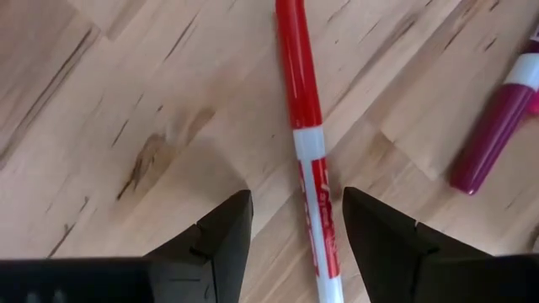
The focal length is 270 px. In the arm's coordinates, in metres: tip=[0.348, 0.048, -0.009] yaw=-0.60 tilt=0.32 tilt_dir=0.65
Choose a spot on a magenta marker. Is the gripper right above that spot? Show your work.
Magenta marker: at (497, 126)
Spot straight below the gripper: (301, 198)
Error right in the image ~ 0.077 m
Error up in the image ~ 0.029 m
Image right, in the arm's axes = (cos(yaw), sin(yaw)) = (cos(-0.60), sin(-0.60)) = (0.825, -0.565)
Image up, in the arm's axes = (-sin(yaw), cos(yaw)) = (0.565, 0.825)
Move = error right * image right + error up * image up = 0.077 * (0.825, -0.565) + 0.029 * (0.565, 0.825) = (0.080, -0.020) m
Target = tip + move = (0.348, 0.048) + (0.080, -0.020) = (0.428, 0.028) m
Distance to move = sqrt(0.080**2 + (-0.020)**2) = 0.082 m
Lined up (within 0.02 m)? 0.082 >= 0.02, so no
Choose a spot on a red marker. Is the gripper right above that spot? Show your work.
Red marker: at (306, 143)
Spot straight below the gripper: (301, 198)
Error right in the image ~ 0.000 m
Error up in the image ~ 0.023 m
Image right, in the arm's axes = (cos(yaw), sin(yaw)) = (cos(-0.60), sin(-0.60)) = (0.825, -0.565)
Image up, in the arm's axes = (-sin(yaw), cos(yaw)) = (0.565, 0.825)
Move = error right * image right + error up * image up = 0.000 * (0.825, -0.565) + 0.023 * (0.565, 0.825) = (0.013, 0.019) m
Target = tip + move = (0.348, 0.048) + (0.013, 0.019) = (0.361, 0.067) m
Distance to move = sqrt(0.013**2 + 0.019**2) = 0.023 m
Lined up (within 0.02 m)? 0.023 >= 0.02, so no
